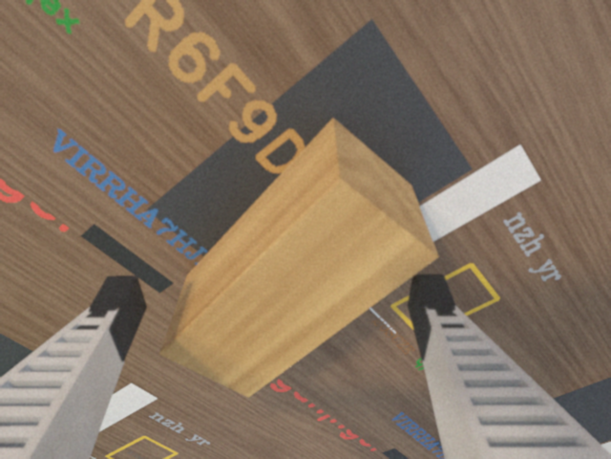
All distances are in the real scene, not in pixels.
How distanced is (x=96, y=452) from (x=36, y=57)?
0.700ft

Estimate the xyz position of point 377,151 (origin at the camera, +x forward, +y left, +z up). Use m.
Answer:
(0.129, -0.022, 0.024)

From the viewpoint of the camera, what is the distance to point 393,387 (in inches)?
7.79

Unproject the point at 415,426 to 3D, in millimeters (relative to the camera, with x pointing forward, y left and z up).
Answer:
(217, -56, -100)

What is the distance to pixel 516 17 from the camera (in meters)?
0.107

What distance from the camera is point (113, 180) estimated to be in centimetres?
13.6

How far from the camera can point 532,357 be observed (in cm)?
18.4

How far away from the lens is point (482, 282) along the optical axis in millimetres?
159

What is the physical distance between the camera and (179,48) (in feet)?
0.370

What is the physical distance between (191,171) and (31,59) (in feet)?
0.166

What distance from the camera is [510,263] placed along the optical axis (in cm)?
15.4

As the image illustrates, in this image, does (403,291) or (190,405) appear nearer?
(403,291)

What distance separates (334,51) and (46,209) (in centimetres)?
10.7

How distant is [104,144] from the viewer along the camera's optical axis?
0.129m

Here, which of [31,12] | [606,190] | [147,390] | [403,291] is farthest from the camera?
[147,390]

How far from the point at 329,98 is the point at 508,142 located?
0.055 meters

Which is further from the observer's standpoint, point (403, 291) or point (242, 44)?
point (403, 291)
